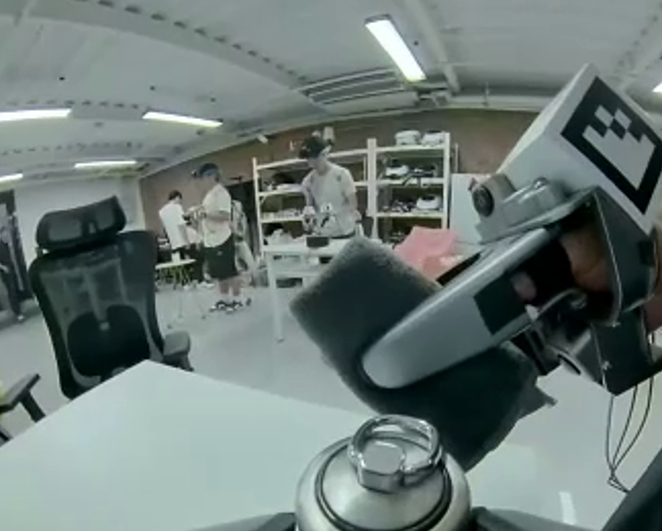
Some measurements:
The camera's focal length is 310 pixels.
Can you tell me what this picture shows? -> A gripper device with a black-and-white marker holds a dark grey cloth-like item over a white table, in a workshop-like room with people, an office chair and shelves behind.
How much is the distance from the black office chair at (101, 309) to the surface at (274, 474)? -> About 1.22 meters
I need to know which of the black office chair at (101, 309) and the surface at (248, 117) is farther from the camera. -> The surface at (248, 117)
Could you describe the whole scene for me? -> This is a bright indoor workspace with a white ceiling, strip lights and a pale floor. In front, a gripper with a patterned marker holds something dark grey near a white table, and a silvery object with a ring on top sits at the bottom of the view. Further back are a black office chair, a few people standing around, and white shelves full of items.
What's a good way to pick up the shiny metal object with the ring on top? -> Grip it gently but firmly around its rounded sides, since the smooth metal could be slippery.
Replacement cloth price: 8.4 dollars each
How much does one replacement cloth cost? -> One replacement cloth costs 8.4 dollars.
